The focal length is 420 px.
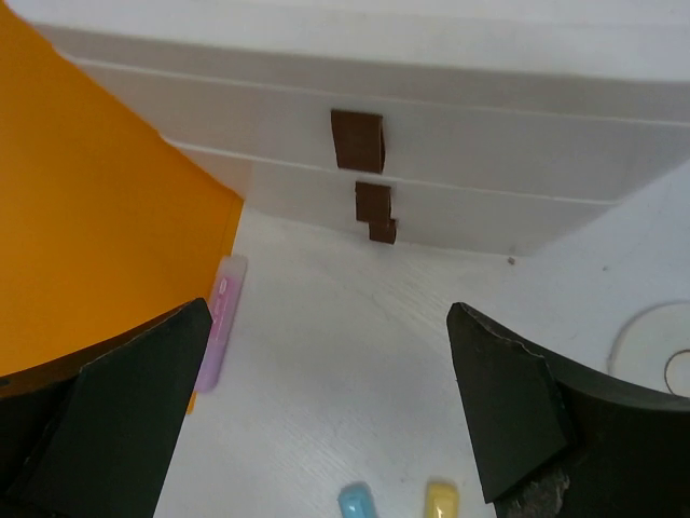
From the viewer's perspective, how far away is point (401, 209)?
0.892ft

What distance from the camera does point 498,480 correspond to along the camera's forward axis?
0.333 ft

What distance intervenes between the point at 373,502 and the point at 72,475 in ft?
1.012

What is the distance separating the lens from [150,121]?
8.54 inches

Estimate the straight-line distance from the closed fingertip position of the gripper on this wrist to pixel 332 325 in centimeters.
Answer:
21.8

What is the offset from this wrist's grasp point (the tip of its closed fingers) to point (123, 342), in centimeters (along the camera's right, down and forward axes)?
(-4.8, 0.2, -4.7)

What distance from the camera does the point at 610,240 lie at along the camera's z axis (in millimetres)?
341

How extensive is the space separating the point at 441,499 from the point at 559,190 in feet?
0.798

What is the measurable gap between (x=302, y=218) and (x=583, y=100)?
0.264 meters

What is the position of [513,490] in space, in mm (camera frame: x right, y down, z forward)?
(37, 50, 93)

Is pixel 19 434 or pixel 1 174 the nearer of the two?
pixel 19 434

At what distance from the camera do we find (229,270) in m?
0.383

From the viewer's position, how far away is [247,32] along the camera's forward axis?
13.4cm

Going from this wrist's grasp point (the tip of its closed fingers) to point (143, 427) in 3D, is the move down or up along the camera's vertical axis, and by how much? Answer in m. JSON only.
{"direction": "down", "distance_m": 0.023}

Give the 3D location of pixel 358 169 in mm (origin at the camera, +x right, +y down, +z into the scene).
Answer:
(6, -43, 192)

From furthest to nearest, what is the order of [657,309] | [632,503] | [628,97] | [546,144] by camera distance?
1. [657,309]
2. [546,144]
3. [628,97]
4. [632,503]

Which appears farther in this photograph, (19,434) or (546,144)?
(546,144)

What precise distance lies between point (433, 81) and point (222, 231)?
0.285m

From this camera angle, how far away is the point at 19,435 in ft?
0.207

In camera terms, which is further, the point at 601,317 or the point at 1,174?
the point at 601,317

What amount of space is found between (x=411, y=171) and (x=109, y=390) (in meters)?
0.159

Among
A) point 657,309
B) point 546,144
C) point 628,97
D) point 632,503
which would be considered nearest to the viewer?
point 632,503

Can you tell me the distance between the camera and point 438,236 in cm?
32.7

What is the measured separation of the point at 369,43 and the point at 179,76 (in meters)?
0.078

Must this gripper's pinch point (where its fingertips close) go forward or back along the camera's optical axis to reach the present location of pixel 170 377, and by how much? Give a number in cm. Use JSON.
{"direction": "back", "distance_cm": 3.2}

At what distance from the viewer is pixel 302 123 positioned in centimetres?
17.8

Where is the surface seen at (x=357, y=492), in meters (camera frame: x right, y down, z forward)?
(0.009, 0.178, 0.330)
